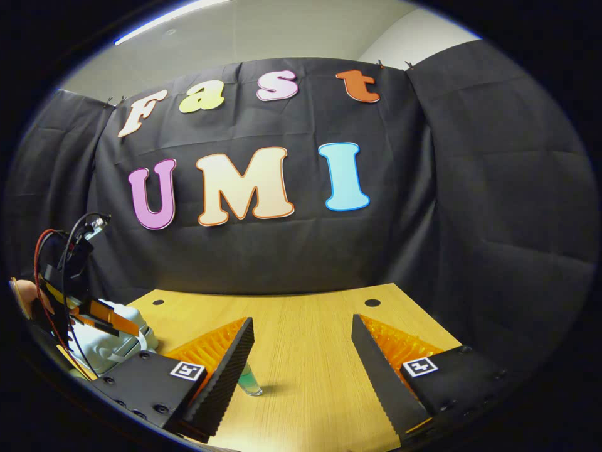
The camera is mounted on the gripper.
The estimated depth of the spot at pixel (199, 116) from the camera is 28.3 inches.
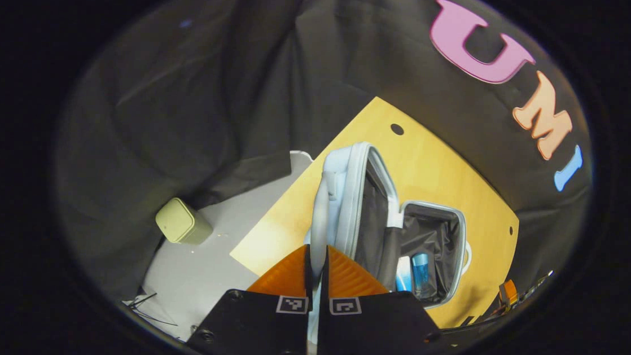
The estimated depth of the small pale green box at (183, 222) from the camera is 25.5 inches.
